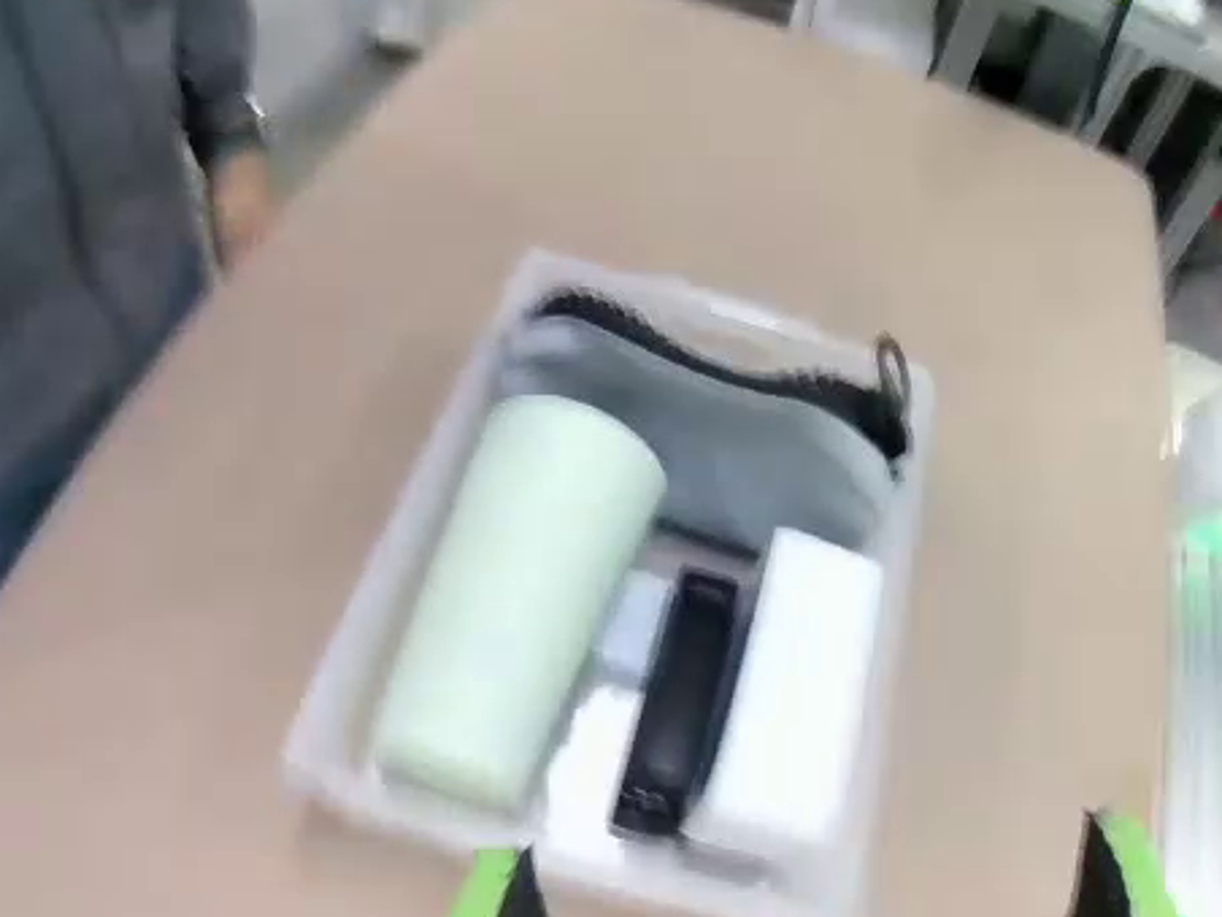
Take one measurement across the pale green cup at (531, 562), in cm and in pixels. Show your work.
Physical size ≈ 16.7 cm
Edge pixels: (438, 797), (593, 407)
Size in the image = √((593 - 438)² + (797 - 407)²) = 420 px
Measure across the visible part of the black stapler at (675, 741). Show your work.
Physical size ≈ 12.4 cm
Edge pixels: (651, 837), (717, 577)
Size in the image = √((717 - 651)² + (837 - 577)²) = 268 px
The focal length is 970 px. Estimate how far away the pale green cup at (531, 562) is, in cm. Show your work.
Depth = focal length · physical size / size in the image = 970 · 16.7 / 420 = 38.6 cm
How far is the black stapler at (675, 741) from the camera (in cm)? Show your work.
Depth = focal length · physical size / size in the image = 970 · 12.4 / 268 = 44.9 cm
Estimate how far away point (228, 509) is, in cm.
43.6
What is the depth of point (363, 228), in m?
0.54
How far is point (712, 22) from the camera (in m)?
0.75
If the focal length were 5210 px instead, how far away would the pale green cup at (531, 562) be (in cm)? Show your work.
Depth = focal length · physical size / size in the image = 5210 · 16.7 / 420 = 207.2 cm
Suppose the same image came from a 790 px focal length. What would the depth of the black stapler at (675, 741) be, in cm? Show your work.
Depth = focal length · physical size / size in the image = 790 · 12.4 / 268 = 36.6 cm
